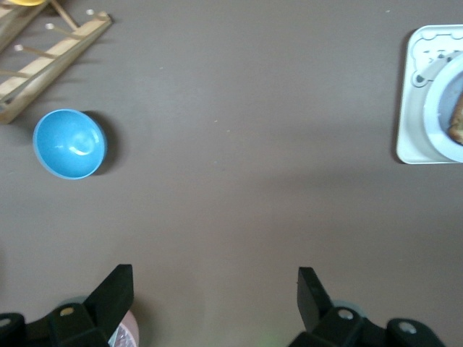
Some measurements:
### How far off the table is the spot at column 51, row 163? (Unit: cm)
3.8 centimeters

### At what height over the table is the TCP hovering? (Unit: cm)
44.1 centimeters

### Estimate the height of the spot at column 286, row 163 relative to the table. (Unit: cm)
0.0 centimeters

